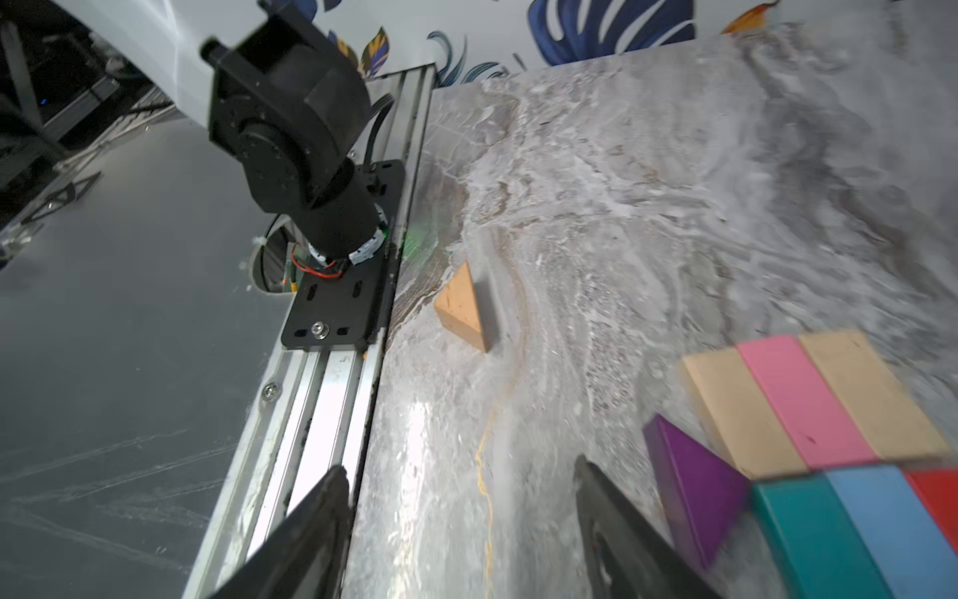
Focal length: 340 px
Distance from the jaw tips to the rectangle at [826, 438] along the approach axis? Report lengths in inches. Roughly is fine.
about 2 in

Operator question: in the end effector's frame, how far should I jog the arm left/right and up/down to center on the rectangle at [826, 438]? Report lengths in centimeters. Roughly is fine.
17 cm right, then 4 cm down

